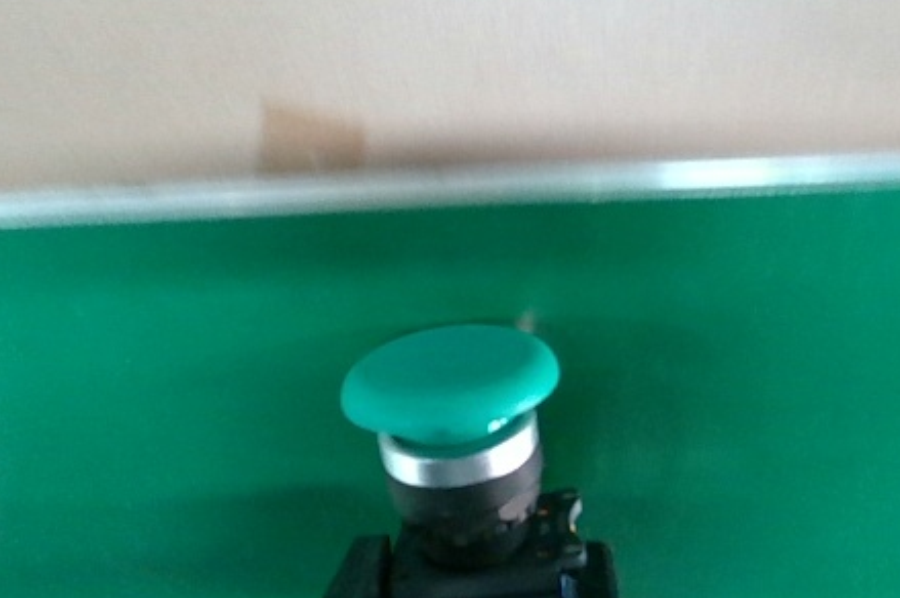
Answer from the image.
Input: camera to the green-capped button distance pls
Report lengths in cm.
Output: Roughly 14.5 cm.
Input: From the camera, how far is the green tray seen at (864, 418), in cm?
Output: About 17.0 cm from the camera.
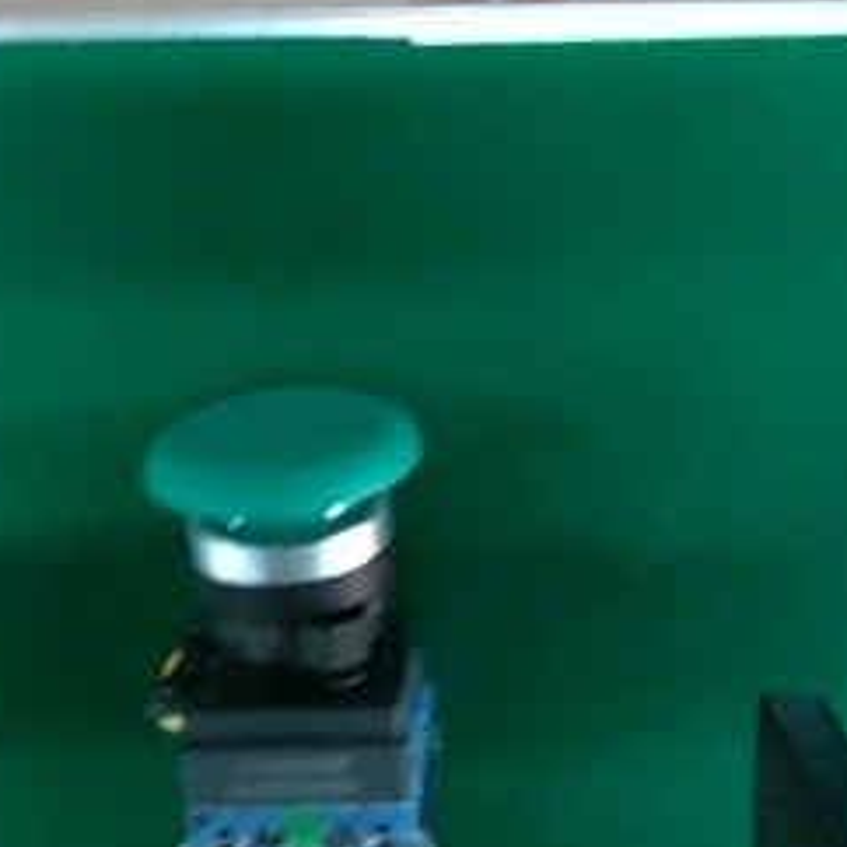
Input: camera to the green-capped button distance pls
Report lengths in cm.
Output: Roughly 19.1 cm.
